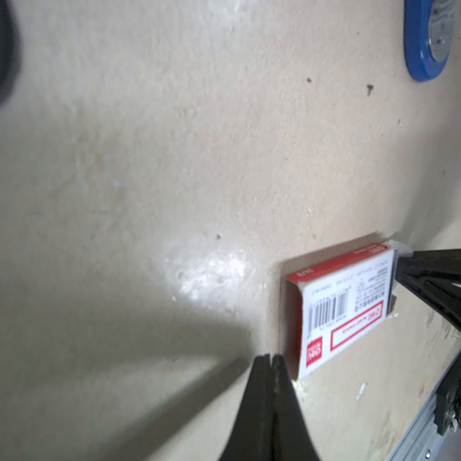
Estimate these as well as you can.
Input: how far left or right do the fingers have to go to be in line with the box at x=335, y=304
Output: 3.0 cm right or so.
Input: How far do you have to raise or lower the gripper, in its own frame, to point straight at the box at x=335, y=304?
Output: 0.8 cm up in the wrist view.
